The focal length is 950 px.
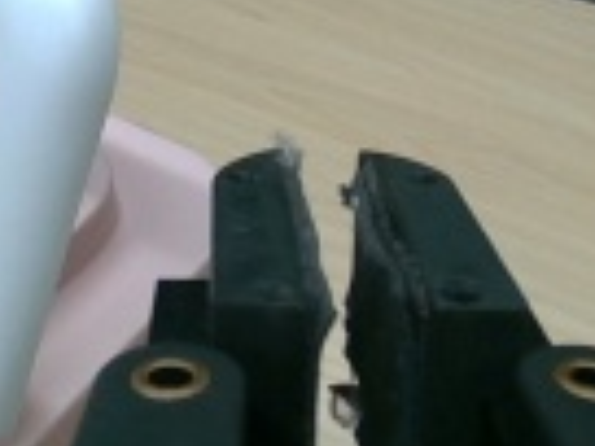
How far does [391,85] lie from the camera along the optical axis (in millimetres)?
465

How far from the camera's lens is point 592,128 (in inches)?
17.59

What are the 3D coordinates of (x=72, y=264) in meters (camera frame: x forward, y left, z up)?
(0.169, 0.040, -0.007)

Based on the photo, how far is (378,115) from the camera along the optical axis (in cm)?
44.8

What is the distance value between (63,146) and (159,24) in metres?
0.388

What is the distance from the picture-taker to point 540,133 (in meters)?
0.443

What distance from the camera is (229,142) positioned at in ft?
1.402

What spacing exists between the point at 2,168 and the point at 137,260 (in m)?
0.054

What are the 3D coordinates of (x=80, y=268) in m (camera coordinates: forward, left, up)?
(0.171, 0.039, -0.008)

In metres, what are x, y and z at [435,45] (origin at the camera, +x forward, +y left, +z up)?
(0.493, -0.071, 0.092)

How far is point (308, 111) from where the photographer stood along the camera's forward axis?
1.471 ft

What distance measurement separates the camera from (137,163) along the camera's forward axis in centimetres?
19.2

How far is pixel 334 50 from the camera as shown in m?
0.487

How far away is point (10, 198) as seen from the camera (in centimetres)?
12.6
